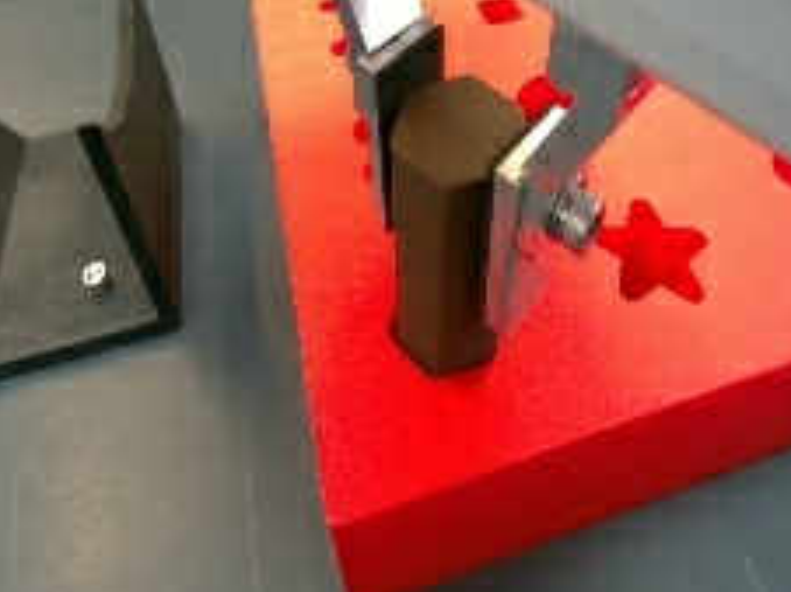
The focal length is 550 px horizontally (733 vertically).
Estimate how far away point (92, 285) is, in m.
0.224
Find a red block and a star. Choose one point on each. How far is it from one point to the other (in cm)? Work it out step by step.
Red block: at (715, 327), depth ≈ 16.1 cm
Star: at (649, 253), depth ≈ 17.5 cm
Difference in the image plane ≈ 2.3 cm
Depth difference = 17.5 - 16.1 = 1.4 cm
Straight-line distance = √(difference in the image plane² + depth difference²) = √(2.3² + 1.4²) = 2.7 cm
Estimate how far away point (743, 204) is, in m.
0.185
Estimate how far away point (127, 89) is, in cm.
21.1
